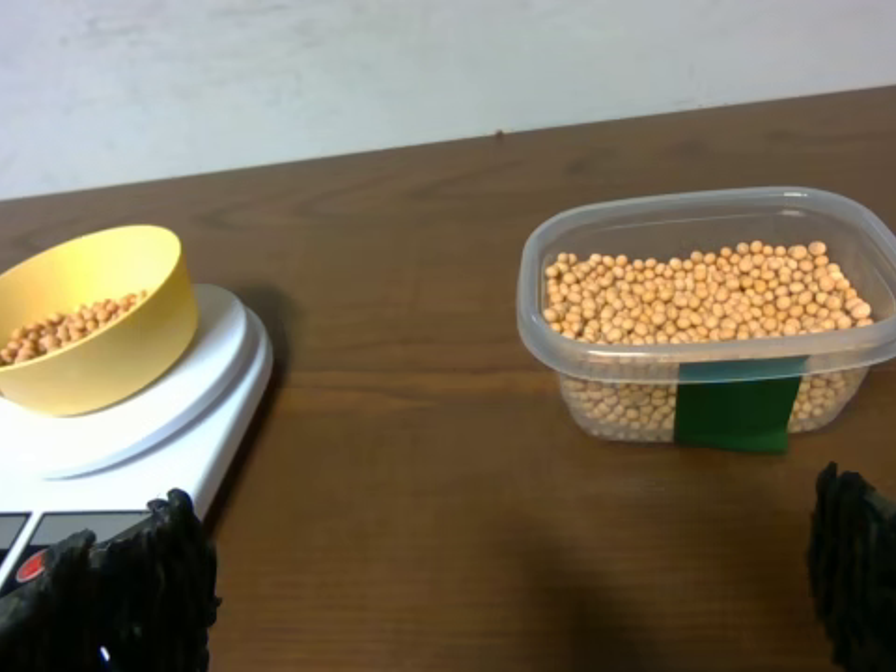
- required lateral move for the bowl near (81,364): Left
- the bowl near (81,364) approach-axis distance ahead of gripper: 17cm
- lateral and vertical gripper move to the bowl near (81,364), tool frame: 19cm left, 5cm down
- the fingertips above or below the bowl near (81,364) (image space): Below
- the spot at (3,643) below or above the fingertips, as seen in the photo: Below
